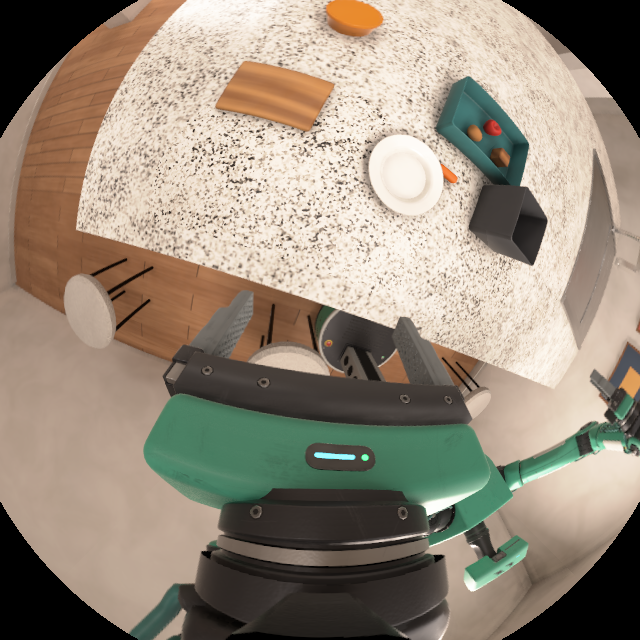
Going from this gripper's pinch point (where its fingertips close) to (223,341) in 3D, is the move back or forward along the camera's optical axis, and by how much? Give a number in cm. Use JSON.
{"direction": "back", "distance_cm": 5.6}

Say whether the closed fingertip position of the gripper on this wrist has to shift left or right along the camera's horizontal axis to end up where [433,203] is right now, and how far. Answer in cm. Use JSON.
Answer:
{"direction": "right", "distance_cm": 21.3}

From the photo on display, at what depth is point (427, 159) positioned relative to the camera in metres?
0.31

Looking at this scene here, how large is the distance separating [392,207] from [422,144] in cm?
15.1

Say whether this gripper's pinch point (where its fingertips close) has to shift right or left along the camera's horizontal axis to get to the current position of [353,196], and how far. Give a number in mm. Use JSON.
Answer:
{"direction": "right", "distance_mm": 55}

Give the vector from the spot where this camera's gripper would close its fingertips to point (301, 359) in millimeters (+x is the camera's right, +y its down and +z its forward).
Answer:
(-88, 182, 820)

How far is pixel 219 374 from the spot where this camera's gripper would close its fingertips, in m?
0.11

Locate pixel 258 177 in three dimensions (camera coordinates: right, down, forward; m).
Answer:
(-0.104, -0.241, 0.311)

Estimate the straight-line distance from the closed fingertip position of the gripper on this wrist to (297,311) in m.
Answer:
1.38

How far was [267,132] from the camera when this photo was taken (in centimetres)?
27.4

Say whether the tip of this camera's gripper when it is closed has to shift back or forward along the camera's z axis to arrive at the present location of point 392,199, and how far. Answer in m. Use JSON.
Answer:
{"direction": "forward", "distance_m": 0.175}

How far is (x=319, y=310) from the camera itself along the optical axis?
1467 mm

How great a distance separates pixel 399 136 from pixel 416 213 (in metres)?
0.15

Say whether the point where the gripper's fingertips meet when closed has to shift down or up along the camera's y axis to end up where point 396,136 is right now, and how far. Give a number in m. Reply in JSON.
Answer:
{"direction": "up", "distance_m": 0.321}

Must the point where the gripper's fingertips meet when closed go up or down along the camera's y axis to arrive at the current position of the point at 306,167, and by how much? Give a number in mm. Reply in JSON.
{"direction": "up", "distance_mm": 255}

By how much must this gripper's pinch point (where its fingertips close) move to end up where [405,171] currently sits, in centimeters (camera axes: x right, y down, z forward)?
(15.5, -27.3, 16.3)

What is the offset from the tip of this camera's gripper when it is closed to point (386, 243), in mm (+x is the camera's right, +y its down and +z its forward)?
(123, -143, 231)

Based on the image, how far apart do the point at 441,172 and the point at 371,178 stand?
0.15m

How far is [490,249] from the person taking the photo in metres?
0.43

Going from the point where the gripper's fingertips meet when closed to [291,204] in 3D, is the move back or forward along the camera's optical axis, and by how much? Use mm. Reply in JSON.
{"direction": "forward", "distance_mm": 177}
